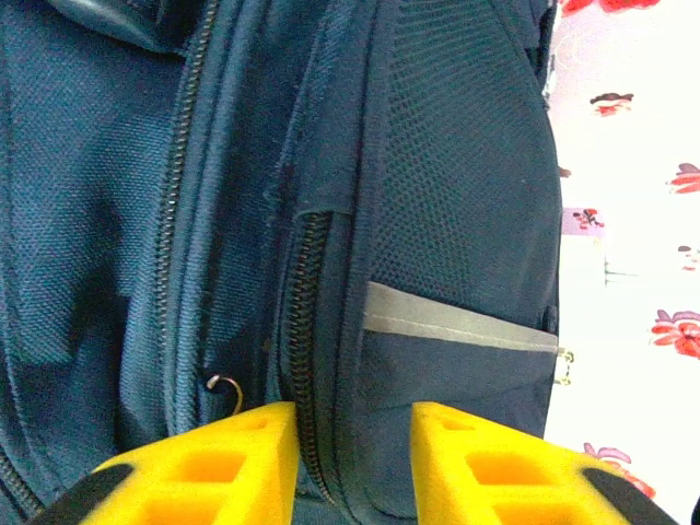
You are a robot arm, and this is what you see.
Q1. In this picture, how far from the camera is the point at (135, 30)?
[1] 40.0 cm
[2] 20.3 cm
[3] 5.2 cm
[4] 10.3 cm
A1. 4

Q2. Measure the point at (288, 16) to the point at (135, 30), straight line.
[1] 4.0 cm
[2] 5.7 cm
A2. 1

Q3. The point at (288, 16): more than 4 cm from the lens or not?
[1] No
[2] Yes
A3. 2

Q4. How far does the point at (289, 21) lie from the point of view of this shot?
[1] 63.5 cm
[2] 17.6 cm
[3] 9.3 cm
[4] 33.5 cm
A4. 3

